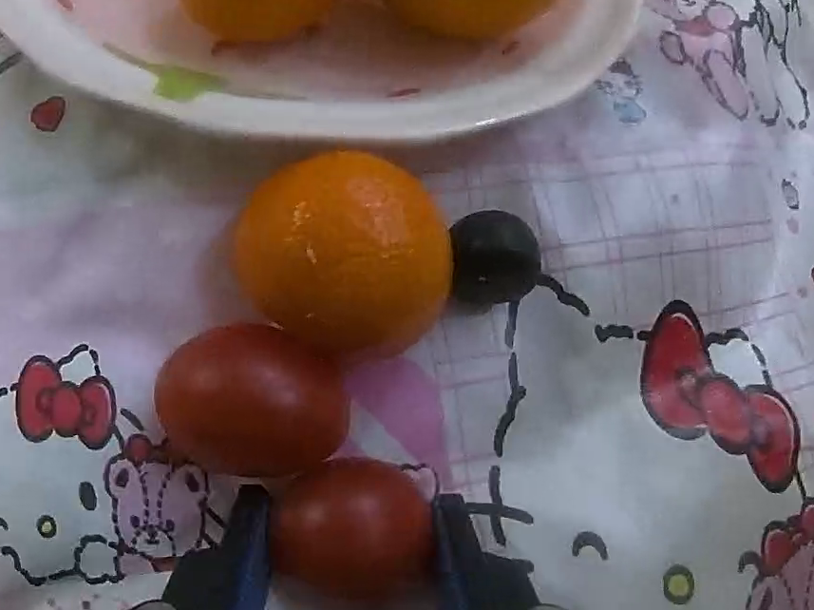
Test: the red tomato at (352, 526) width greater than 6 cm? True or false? false
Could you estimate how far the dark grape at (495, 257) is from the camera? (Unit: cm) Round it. 12 cm or so.
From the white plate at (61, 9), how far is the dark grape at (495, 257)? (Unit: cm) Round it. About 12 cm apart.
